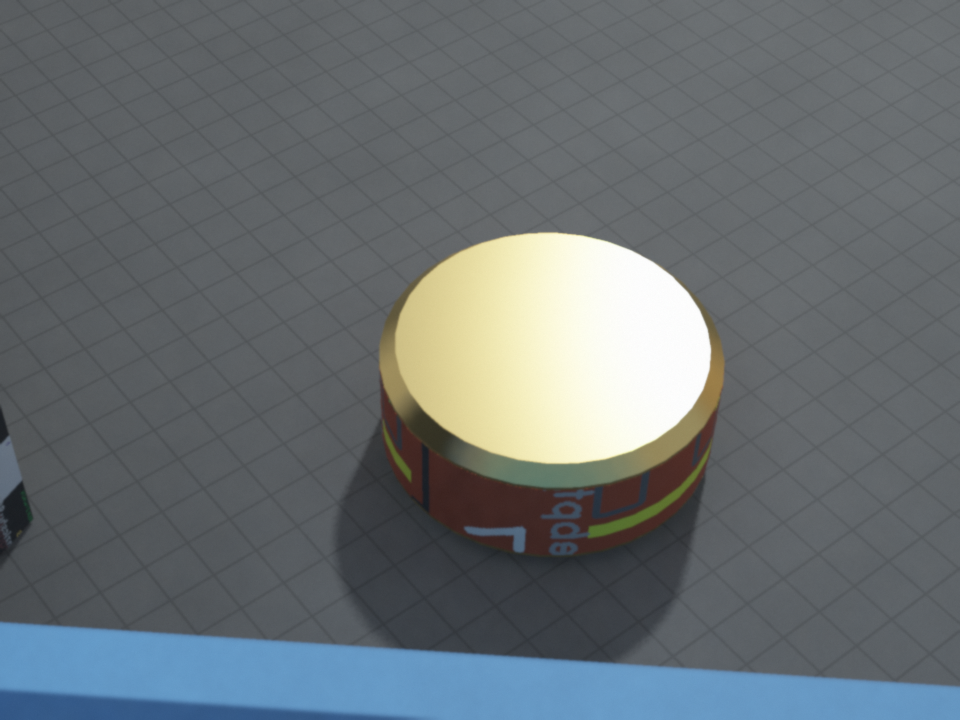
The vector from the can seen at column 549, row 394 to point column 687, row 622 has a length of 0.063 m.
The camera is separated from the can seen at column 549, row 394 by 0.402 m.
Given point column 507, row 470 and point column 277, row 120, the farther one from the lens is point column 277, row 120.
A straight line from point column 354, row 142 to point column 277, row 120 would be 0.026 m long.
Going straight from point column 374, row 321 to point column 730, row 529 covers 0.115 m.
